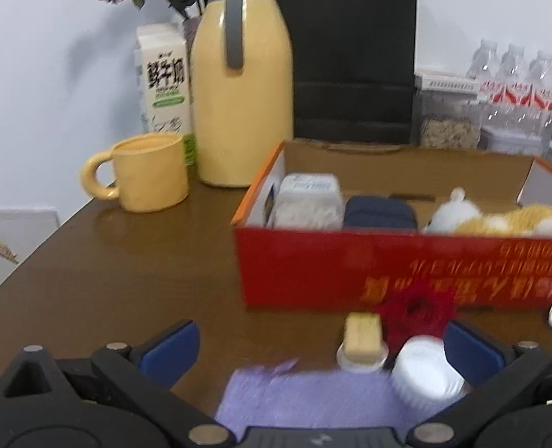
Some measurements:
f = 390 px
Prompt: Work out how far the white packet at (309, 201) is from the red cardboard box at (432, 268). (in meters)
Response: I get 0.150 m.

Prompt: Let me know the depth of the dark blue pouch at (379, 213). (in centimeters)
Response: The depth is 34.5 cm.

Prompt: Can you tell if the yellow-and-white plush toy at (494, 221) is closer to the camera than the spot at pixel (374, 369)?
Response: No.

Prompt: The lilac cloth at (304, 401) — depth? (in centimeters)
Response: Roughly 19.2 cm.

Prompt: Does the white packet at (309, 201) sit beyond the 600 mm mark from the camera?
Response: No.

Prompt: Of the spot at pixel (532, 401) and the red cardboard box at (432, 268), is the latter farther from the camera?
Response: Yes.

